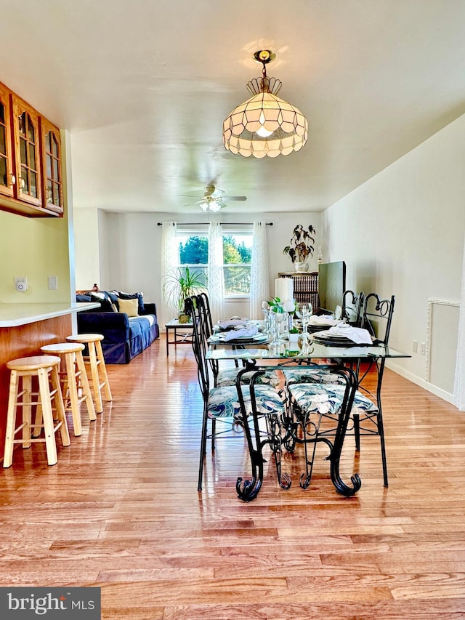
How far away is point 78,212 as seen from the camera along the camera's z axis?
23.0 feet

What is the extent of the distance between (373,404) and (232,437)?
3.49 ft

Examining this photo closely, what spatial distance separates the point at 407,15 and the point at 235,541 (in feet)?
8.57

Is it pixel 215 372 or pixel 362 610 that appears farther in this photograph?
pixel 215 372

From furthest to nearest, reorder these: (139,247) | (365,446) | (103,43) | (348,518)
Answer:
(139,247) → (365,446) → (103,43) → (348,518)

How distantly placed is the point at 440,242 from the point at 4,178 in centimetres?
359

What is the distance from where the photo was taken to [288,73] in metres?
2.39

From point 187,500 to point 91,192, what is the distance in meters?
5.04

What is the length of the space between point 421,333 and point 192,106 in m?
3.01

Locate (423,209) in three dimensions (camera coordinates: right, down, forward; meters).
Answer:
(1.90, -1.00, 3.71)

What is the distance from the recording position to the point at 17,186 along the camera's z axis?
2.65 m

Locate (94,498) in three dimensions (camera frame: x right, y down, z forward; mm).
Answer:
(-704, 963, 1904)

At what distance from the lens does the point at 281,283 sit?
2570 mm

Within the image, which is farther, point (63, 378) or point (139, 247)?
point (139, 247)

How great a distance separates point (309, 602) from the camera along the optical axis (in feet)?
4.20

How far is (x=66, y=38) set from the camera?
202 cm

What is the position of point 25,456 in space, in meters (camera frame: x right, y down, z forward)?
(-1.34, 0.94, 2.40)

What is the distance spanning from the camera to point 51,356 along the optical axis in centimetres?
260

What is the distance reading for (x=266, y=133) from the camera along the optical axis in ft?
7.18

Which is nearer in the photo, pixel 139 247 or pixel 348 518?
pixel 348 518

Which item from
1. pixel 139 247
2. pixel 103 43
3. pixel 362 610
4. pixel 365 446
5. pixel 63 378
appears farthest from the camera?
pixel 139 247

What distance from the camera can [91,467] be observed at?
7.34 feet

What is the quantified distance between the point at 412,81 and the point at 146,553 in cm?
312
